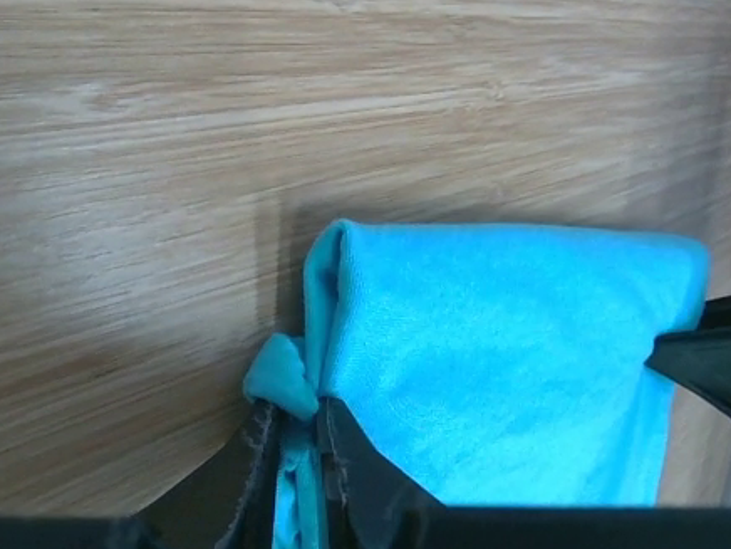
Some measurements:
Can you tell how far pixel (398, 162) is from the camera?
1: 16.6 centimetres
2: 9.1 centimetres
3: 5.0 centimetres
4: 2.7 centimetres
1
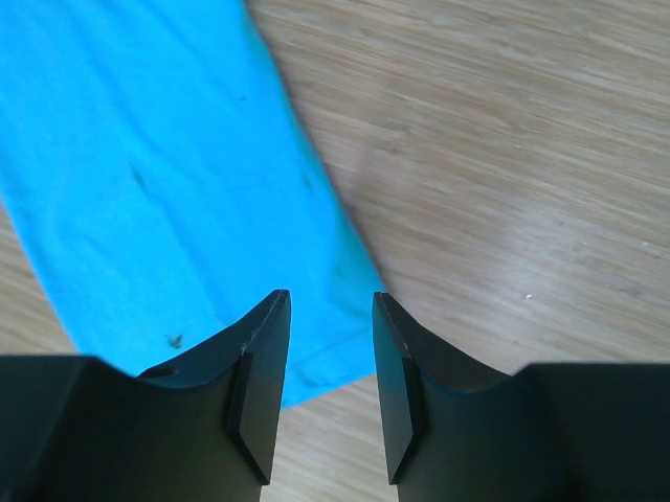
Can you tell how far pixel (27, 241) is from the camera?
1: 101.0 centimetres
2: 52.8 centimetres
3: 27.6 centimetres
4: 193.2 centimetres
3
